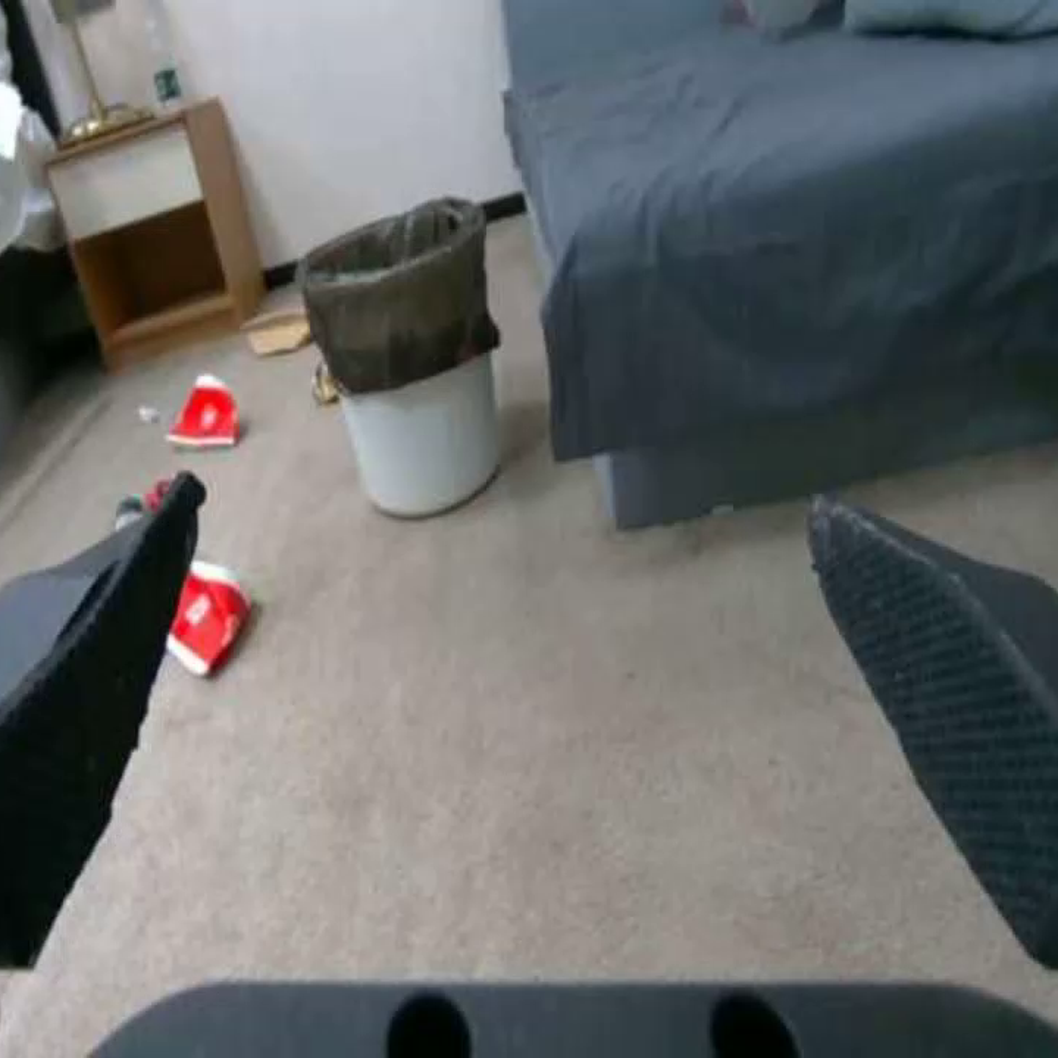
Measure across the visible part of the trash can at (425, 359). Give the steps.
True size ~ 21.1 cm
Opposite edges: (335, 382), (499, 341)
Apparent size = sqrt((499 - 335)**2 + (382 - 341)**2) = 169 px
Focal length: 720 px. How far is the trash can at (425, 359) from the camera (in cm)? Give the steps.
Distance from the camera = focal length * true size / apparent size = 720 * 21.1 / 169 = 89.9 cm
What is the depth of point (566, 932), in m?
0.50
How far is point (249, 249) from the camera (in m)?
2.03
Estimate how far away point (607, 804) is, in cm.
56.9
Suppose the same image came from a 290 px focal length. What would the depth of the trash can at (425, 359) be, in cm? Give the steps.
Distance from the camera = focal length * true size / apparent size = 290 * 21.1 / 169 = 36.2 cm
